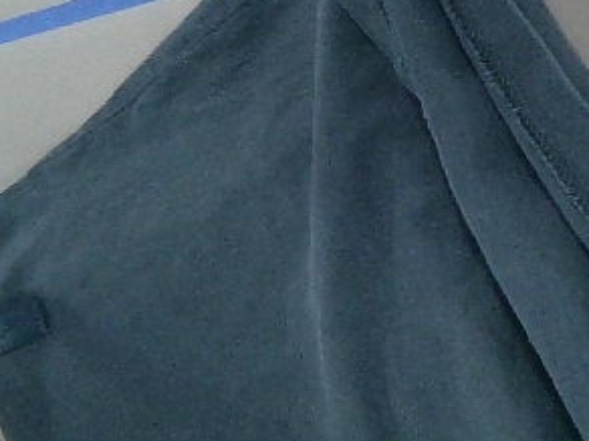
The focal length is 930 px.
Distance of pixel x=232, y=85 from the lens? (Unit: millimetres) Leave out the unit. 370
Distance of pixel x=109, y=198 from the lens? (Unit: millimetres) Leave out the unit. 411
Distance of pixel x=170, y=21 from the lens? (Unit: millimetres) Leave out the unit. 392
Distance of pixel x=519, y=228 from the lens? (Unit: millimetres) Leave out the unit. 308
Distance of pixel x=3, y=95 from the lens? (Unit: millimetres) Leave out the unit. 445
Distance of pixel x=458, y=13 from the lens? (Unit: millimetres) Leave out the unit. 302
